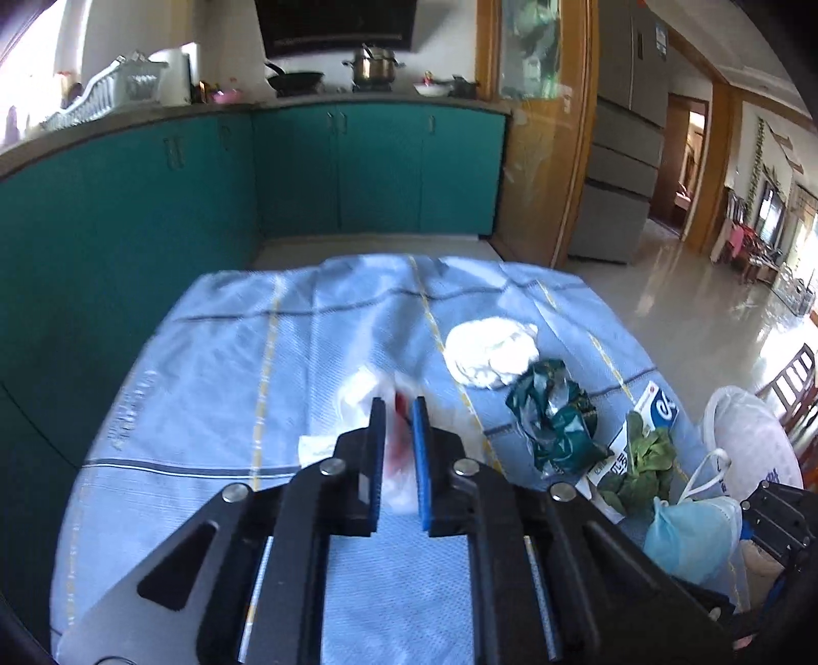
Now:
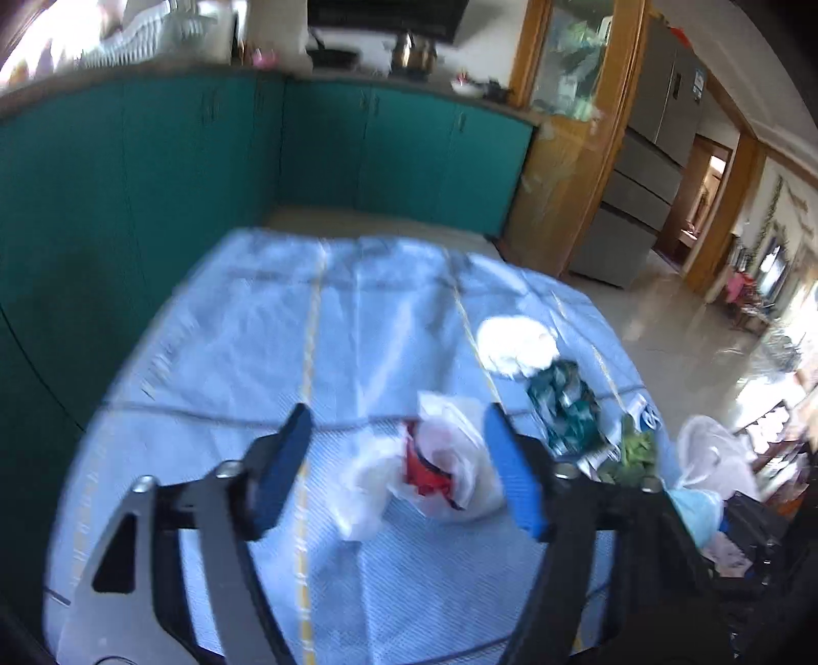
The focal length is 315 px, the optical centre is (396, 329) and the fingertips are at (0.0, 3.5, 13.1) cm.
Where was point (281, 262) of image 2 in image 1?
[238, 300]
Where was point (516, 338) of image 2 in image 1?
[485, 343]
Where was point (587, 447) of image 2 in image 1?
[583, 462]
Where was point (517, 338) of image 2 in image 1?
[486, 342]
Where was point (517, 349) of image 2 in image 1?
[488, 355]
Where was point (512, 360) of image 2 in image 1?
[485, 368]
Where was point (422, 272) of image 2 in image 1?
[384, 286]
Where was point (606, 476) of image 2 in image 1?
[609, 493]
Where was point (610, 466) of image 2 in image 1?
[614, 480]
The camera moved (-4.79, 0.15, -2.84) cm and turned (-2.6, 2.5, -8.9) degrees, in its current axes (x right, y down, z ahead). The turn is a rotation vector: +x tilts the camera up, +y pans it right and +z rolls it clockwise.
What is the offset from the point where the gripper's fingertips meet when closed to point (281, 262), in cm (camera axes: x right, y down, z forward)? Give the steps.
In image 1: (238, 300)
Lens distortion: too large to triangulate
Depth ≈ 32.4 cm
Right of the camera ≈ -12.7 cm
Down from the camera ≈ -7.3 cm
Offset = (right, down, depth) - fingertips = (-12.7, -7.3, 32.4) - (0.0, 3.5, 13.1) = (-12.7, -10.8, 19.3) cm
Would the fingertips close on that exact spot? no
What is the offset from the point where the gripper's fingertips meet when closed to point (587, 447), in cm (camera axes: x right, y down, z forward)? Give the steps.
In image 1: (583, 462)
Lens distortion: too large to triangulate
Depth ≈ 18.1 cm
Right of the camera ≈ 13.5 cm
Down from the camera ≈ 8.3 cm
Offset = (right, down, depth) - fingertips = (13.5, 8.3, 18.1) - (0.0, 3.5, 13.1) = (13.5, 4.8, 5.0) cm
Would the fingertips close on that exact spot? no
